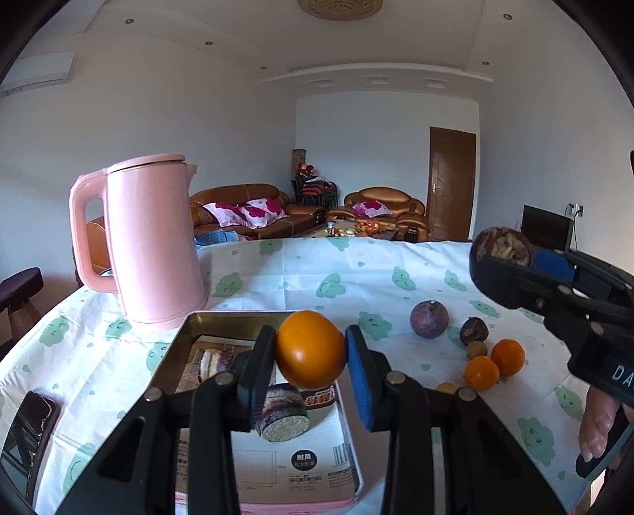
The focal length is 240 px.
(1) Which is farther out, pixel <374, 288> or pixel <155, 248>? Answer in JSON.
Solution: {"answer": "pixel <374, 288>"}
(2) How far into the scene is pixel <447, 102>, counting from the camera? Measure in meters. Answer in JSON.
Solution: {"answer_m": 3.03}
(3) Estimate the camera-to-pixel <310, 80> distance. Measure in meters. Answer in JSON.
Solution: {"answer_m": 3.28}
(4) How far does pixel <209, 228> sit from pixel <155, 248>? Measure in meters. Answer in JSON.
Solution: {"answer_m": 2.11}
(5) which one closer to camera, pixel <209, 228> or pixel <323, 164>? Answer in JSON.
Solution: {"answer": "pixel <209, 228>"}
